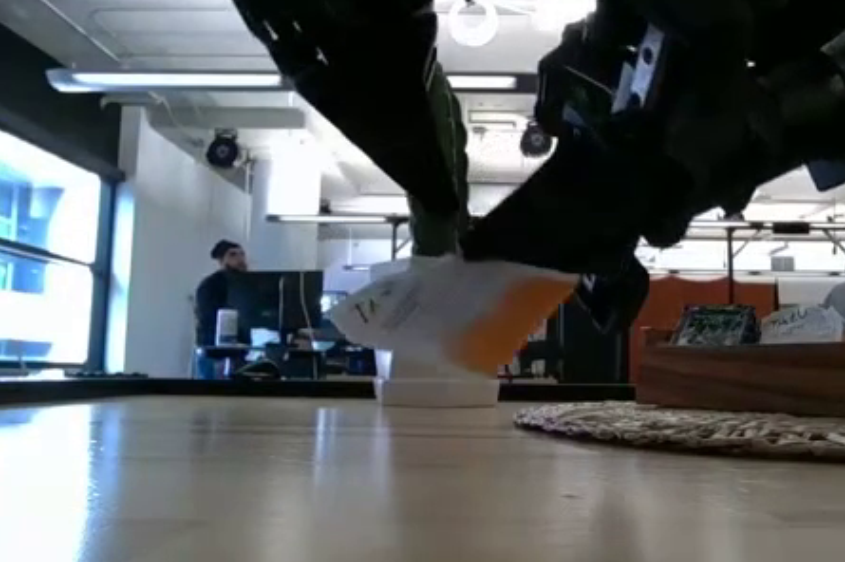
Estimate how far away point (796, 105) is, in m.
0.29
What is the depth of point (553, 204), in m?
0.26
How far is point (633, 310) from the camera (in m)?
0.34
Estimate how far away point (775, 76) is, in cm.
29.0
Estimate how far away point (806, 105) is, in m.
0.29
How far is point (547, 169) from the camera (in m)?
0.27
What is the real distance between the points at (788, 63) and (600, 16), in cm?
11.4
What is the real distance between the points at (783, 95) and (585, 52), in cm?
9.4
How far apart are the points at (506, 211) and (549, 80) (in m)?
0.10
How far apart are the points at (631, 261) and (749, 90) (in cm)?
9.9
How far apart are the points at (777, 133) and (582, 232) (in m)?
0.10
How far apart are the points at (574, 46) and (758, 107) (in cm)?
9.1
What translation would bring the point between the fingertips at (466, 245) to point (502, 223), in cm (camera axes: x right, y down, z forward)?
1.5, -0.9, -0.4
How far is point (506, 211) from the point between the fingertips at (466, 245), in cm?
2.2
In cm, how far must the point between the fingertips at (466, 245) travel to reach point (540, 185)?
4.1
